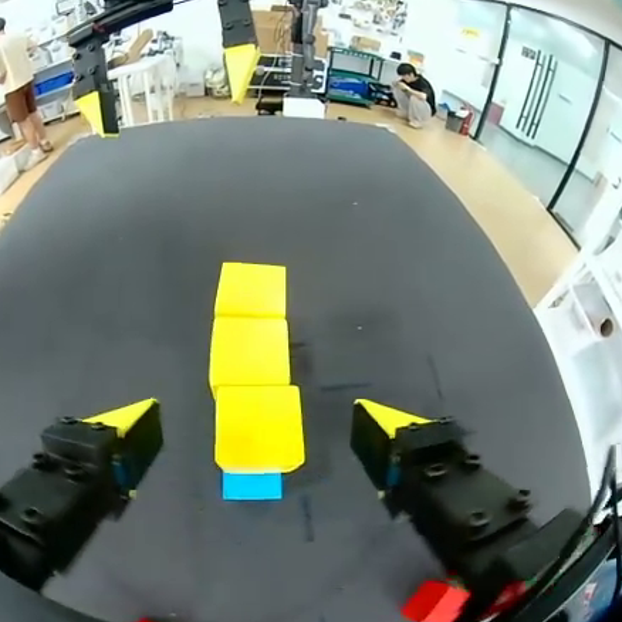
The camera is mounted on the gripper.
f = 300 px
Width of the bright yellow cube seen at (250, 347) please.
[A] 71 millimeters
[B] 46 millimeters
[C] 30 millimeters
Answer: C
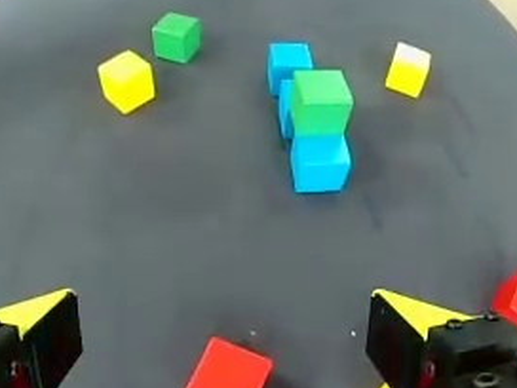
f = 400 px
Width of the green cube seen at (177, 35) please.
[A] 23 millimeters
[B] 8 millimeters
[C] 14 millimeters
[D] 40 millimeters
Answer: D
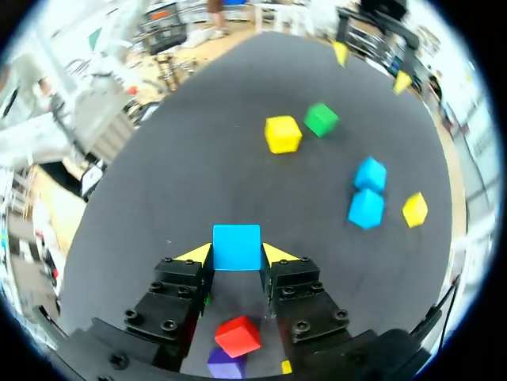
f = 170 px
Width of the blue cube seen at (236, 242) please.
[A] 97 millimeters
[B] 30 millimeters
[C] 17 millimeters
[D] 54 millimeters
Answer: B
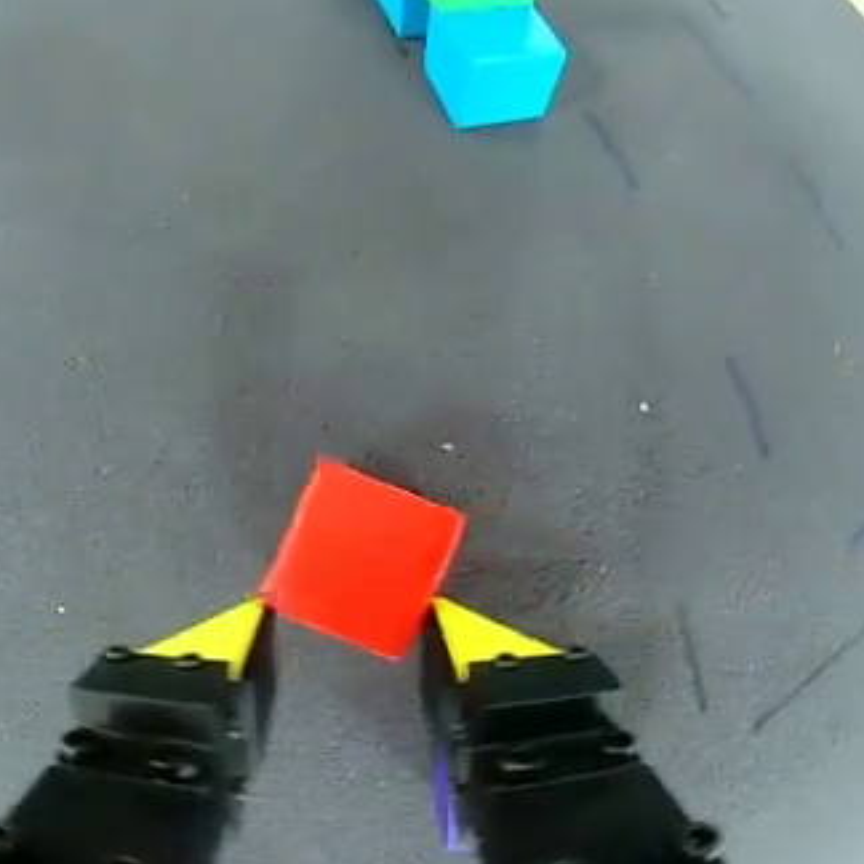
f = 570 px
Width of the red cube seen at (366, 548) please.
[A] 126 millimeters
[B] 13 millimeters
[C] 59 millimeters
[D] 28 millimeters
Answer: D
